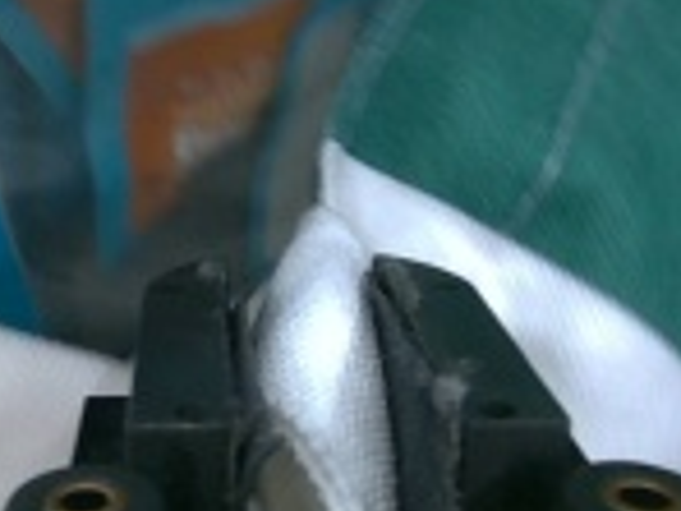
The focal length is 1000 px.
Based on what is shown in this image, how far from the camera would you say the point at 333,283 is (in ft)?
0.322

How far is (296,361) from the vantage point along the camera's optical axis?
0.299ft

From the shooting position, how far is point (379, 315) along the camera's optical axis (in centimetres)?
9.5

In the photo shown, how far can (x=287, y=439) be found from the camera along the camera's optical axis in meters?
0.087

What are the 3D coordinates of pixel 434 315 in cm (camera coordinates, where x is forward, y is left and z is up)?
(9.0, -0.8, -0.5)

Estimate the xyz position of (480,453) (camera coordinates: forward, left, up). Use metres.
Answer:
(0.075, -0.010, -0.015)

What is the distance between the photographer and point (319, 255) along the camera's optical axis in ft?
0.339

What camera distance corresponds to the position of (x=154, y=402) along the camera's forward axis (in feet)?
0.254

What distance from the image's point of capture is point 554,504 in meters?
0.072

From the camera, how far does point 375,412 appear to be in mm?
90

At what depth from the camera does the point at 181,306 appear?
95mm

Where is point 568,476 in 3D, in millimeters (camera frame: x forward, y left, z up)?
(74, -16, -16)
